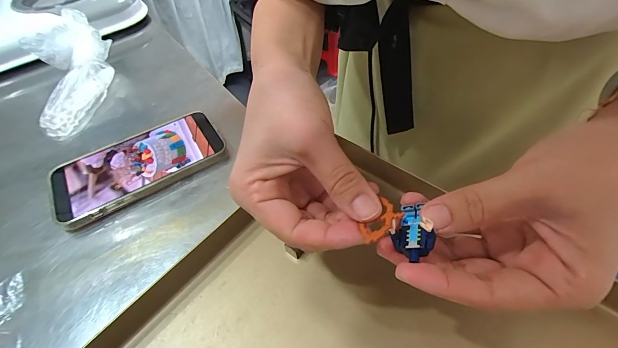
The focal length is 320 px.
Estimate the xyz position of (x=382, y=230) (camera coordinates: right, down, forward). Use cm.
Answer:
(3.5, 2.7, 15.4)

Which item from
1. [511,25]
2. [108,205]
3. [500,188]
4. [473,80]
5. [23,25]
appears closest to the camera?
[500,188]

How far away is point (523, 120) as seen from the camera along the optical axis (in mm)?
334

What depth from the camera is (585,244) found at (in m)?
0.133

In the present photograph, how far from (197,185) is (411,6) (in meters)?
0.260

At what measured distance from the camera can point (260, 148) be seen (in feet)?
0.567

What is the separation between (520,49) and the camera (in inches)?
11.16

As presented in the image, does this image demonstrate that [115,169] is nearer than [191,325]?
No

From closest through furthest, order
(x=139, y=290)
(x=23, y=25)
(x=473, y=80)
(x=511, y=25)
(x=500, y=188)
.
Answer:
1. (x=500, y=188)
2. (x=511, y=25)
3. (x=139, y=290)
4. (x=473, y=80)
5. (x=23, y=25)

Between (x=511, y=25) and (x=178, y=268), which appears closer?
(x=511, y=25)

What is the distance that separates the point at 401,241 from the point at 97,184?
282mm

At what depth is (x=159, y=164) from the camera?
1.038 ft

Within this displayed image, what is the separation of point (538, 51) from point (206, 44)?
4.428ft

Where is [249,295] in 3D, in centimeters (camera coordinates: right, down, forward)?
(-4.4, 9.1, 23.9)

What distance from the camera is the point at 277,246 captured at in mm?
262

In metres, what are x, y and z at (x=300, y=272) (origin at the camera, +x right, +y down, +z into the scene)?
(-0.006, 0.076, 0.247)

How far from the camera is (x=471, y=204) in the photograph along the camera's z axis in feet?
0.491

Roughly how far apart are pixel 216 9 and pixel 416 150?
1266mm

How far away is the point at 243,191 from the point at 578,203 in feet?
0.497

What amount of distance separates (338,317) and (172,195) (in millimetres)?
188

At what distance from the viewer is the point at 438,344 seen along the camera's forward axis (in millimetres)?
209

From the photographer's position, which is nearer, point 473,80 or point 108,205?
point 108,205

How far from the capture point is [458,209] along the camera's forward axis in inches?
6.01
